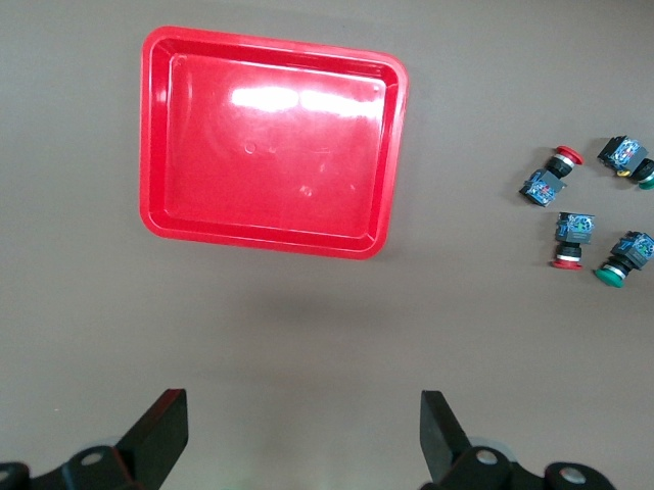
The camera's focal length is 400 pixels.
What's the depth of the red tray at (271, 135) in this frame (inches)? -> It's roughly 20.9 inches from the lens.
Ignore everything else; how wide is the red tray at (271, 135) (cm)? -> 33.0 centimetres
